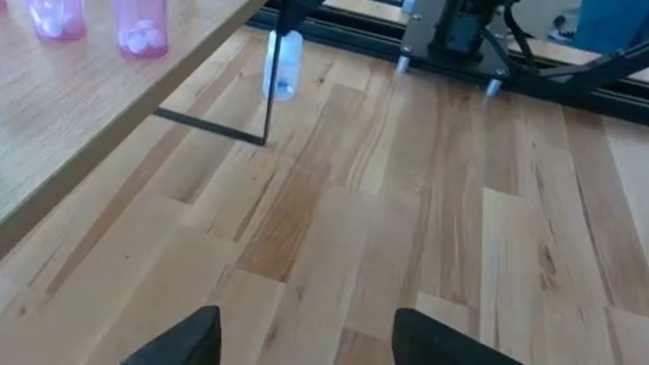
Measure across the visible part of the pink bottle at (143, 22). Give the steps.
Real size ≈ 2.2 cm
Endpoints: (116, 24), (166, 22)
Size in the image = √((166 - 116)² + (24 - 22)²) = 50 px
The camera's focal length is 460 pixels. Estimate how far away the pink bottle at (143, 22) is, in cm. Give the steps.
Distance = focal length × real size / size in the image = 460 × 2.2 / 50 = 20.2 cm
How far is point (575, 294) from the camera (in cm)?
33.7
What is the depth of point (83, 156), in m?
0.167
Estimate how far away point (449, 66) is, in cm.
52.3
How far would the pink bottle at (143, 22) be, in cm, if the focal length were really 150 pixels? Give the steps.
Distance = focal length × real size / size in the image = 150 × 2.2 / 50 = 6.6 cm
